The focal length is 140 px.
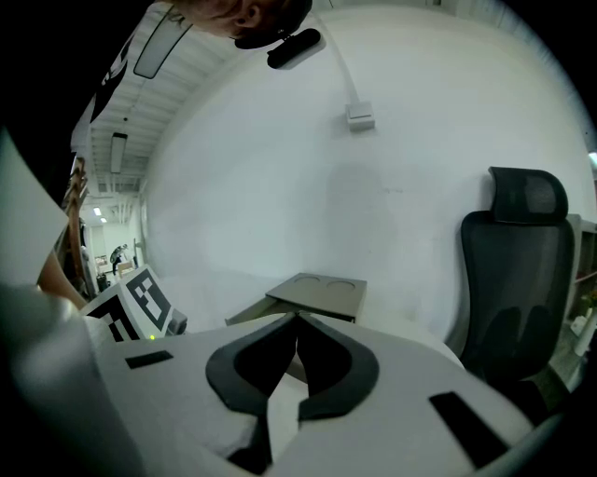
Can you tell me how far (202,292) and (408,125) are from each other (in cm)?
117.4

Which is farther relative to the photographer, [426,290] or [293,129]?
[293,129]

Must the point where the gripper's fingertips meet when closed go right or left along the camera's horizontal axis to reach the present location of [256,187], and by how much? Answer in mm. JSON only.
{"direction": "left", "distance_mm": 172}

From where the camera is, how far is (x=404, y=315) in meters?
0.379

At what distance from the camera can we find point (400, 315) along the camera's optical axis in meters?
0.384

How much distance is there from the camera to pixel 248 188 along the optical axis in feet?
1.915

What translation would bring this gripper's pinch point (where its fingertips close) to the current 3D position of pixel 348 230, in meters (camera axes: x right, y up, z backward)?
(0.163, 0.076, -0.327)

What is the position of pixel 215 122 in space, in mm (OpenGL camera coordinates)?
(-541, 741, -671)

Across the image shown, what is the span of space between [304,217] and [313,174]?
6.01 inches

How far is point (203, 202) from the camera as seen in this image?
75.0 cm

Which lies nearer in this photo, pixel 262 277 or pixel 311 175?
pixel 311 175

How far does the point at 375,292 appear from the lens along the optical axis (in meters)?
0.414

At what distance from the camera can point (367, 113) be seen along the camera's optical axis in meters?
0.321

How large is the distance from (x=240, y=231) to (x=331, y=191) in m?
0.445

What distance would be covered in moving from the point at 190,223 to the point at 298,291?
3.083 ft

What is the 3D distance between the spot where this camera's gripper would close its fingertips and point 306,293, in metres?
0.253

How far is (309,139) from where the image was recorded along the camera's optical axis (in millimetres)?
448

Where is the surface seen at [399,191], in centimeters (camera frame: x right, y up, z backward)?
(30.0, 13.9, -35.8)

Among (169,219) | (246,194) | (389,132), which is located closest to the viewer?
(389,132)

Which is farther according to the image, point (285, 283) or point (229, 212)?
point (229, 212)

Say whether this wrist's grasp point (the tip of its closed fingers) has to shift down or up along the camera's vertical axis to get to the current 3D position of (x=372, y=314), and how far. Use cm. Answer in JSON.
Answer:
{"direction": "down", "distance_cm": 21.3}

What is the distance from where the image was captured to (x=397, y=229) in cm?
37.4

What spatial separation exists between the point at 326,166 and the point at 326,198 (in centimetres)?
11.3

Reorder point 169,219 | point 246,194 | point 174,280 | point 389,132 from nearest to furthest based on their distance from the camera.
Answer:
point 389,132, point 246,194, point 174,280, point 169,219

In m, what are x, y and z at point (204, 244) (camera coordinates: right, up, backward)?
(-0.592, -0.043, -0.784)

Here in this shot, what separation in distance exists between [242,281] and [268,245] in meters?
0.214

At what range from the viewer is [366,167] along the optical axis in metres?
0.388
